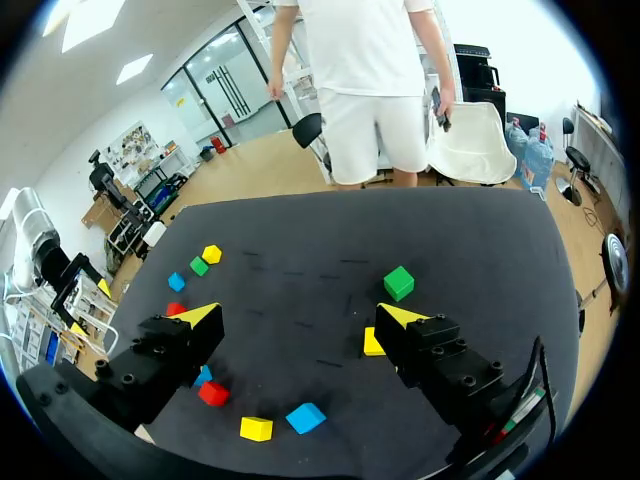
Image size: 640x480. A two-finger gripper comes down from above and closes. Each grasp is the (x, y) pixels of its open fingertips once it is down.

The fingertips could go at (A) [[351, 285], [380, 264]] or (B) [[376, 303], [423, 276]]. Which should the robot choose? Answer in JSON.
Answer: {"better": "B", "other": "misses"}

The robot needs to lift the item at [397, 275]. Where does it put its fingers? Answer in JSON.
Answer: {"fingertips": [[383, 299], [413, 276]]}

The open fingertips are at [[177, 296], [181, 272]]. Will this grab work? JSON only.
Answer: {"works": true}

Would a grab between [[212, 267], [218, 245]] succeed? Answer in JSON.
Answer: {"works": true}

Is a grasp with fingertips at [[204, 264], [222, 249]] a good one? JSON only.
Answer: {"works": false, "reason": "blocked"}

